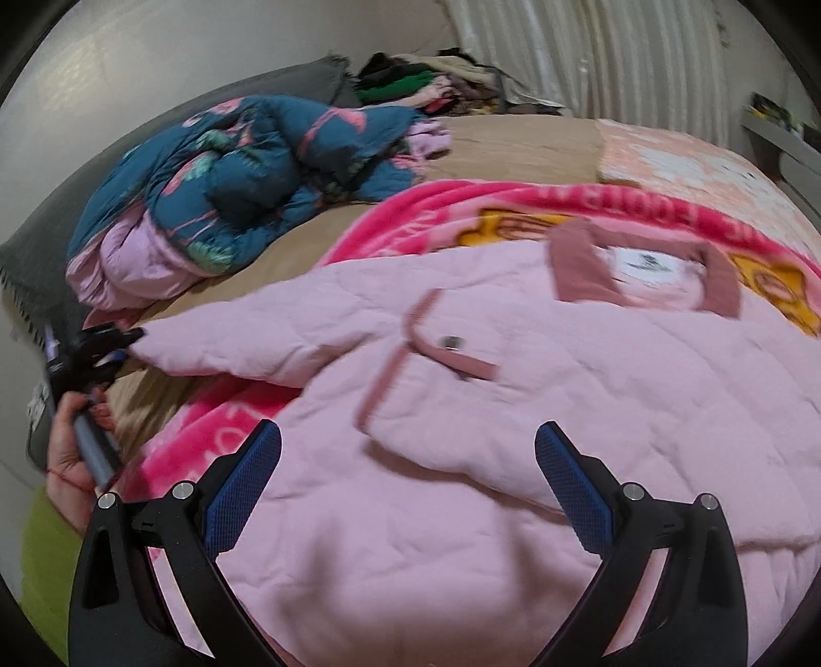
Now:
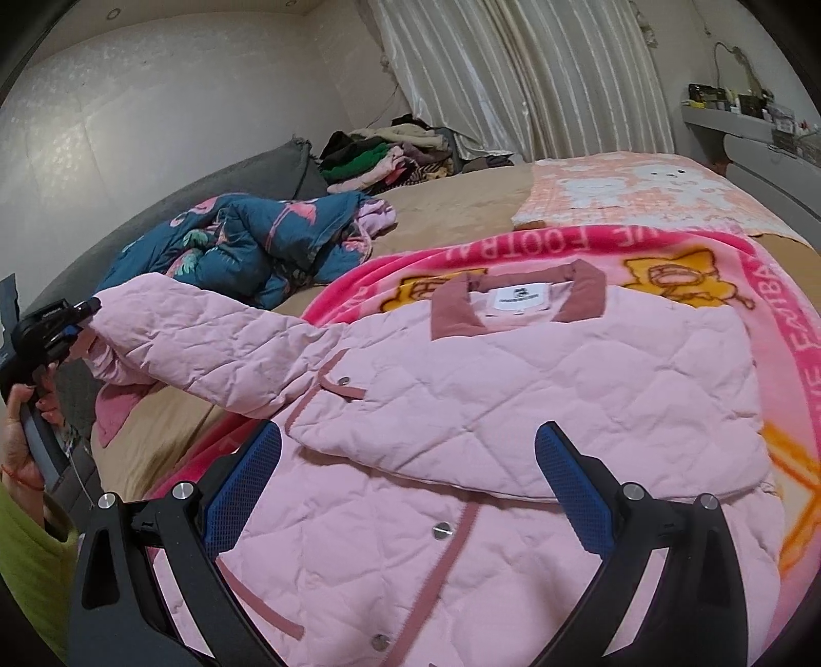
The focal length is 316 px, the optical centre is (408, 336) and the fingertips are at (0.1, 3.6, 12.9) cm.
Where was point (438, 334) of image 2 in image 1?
[570, 292]
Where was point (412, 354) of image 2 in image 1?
[553, 318]
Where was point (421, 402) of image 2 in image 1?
[598, 402]
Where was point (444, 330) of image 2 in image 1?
[574, 287]
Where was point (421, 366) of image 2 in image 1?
[578, 340]
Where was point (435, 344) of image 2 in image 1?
[582, 308]
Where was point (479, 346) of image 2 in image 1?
[648, 326]
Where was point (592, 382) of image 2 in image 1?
[762, 403]
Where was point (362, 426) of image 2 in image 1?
[499, 429]
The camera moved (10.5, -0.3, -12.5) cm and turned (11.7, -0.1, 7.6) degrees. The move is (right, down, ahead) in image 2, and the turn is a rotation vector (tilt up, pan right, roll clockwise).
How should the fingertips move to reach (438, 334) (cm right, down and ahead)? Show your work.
Match in image 1: (570, 292)
Lens distortion: too large to triangulate
Depth ≈ 39.1 cm
Right of the camera = (x − centre x) × depth / focal length = (438 − 408) × 39.1 / 316 = 3.7 cm
Down from the camera = (y − centre y) × depth / focal length = (334 − 336) × 39.1 / 316 = -0.2 cm
Offset = (right, down, depth) − fingertips = (3.7, -0.2, 39.1) − (0.1, 3.6, 12.9) = (3.6, -3.8, 26.2) cm
Between the fingers? no
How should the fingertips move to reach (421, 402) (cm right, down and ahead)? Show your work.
Match in image 1: (598, 402)
Lens distortion: too large to triangulate
Depth ≈ 27.5 cm
Right of the camera = (x − centre x) × depth / focal length = (421 − 408) × 27.5 / 316 = 1.1 cm
Down from the camera = (y − centre y) × depth / focal length = (402 − 336) × 27.5 / 316 = 5.7 cm
Offset = (right, down, depth) − fingertips = (1.1, 5.7, 27.5) − (0.1, 3.6, 12.9) = (1.0, 2.1, 14.6) cm
Between the fingers? no
